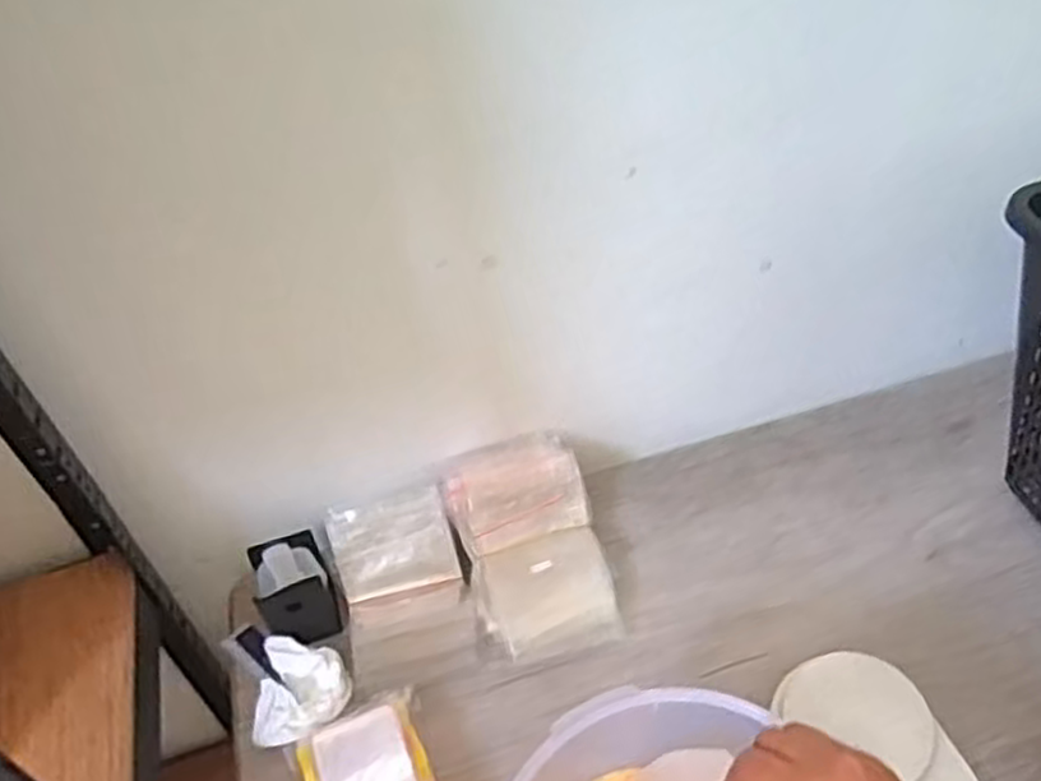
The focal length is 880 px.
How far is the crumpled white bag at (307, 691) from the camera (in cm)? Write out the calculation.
Endpoints: (281, 636), (281, 747)
Physical size ≈ 9.0 cm
Size in pixels = 747 - 636 = 111 px
Depth = focal length · physical size / size in pixels = 880 · 9.0 / 111 = 71.4 cm
